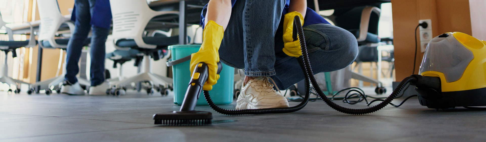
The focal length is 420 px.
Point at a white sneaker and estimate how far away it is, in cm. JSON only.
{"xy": [260, 95], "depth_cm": 191.7}
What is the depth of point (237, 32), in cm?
202.5
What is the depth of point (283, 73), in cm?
220.0
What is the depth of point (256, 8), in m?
1.882
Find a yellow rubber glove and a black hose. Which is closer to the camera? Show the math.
Yellow rubber glove: at (209, 52), depth ≈ 161.9 cm
Black hose: at (314, 83), depth ≈ 181.7 cm
Depths: 161.9 < 181.7
Answer: yellow rubber glove
